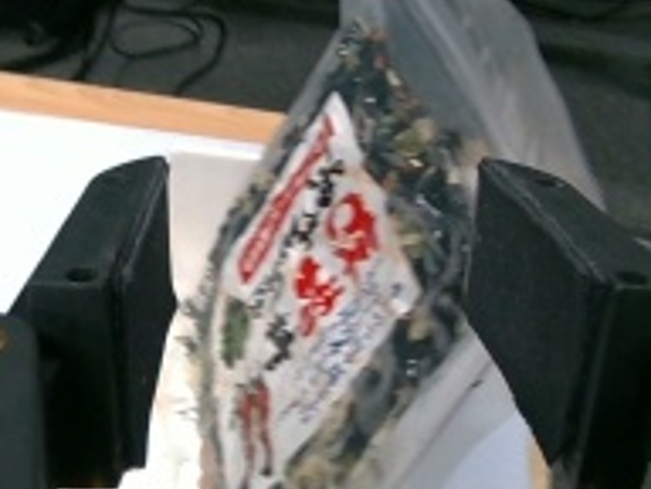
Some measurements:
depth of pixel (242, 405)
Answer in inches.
It's roughly 10.8 inches from the lens.
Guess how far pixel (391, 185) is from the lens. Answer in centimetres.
I'd say 21.9 centimetres.
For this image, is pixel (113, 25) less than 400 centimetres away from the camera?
yes
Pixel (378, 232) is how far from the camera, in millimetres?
Close to 220 millimetres.
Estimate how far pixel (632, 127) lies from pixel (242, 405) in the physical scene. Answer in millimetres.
About 1409 millimetres.
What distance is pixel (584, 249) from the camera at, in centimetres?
I'd say 8.1 centimetres.
